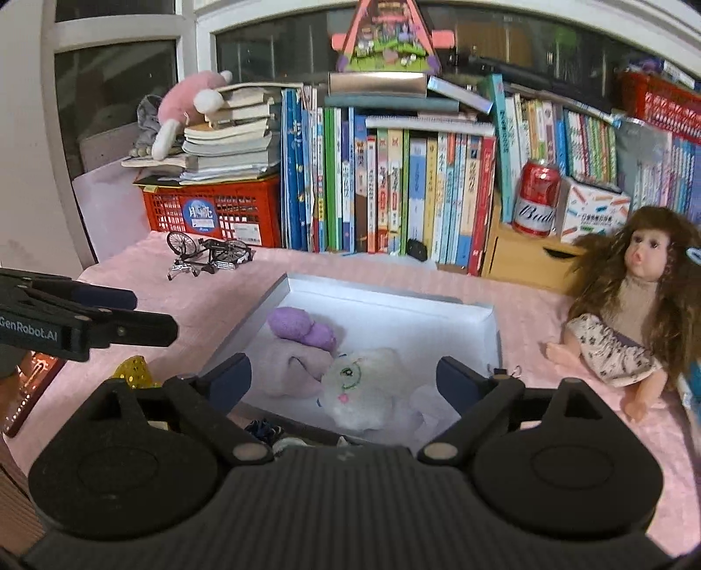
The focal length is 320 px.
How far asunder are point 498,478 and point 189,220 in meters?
0.73

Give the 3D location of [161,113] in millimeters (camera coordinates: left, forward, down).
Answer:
(381, 532, -342)

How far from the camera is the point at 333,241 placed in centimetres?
61.5

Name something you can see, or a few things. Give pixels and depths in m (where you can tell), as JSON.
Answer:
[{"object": "folded pale pink cloth", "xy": [289, 366], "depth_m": 0.310}, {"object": "stitched green eye", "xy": [348, 372], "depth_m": 0.301}, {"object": "fuzzy purple plush", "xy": [300, 327], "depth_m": 0.340}, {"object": "red plastic crate", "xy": [214, 215], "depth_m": 0.621}, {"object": "long-haired doll", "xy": [630, 298]}]

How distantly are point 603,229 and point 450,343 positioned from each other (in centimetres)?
32.4

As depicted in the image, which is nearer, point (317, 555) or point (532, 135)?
point (317, 555)

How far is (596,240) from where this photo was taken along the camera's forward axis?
0.39 metres

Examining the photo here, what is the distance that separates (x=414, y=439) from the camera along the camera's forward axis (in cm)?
26.4

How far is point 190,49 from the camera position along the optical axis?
0.65 m

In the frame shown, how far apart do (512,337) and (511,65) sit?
1.410ft

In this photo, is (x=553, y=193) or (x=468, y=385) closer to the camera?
(x=468, y=385)

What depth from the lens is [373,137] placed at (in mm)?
497

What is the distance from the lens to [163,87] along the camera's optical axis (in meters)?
0.65

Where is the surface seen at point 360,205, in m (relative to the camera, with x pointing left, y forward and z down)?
(-0.025, 0.566, -0.130)

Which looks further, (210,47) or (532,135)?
(210,47)

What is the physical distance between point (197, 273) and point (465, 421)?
1.853ft

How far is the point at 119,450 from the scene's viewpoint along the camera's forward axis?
47mm

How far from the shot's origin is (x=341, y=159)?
529 millimetres
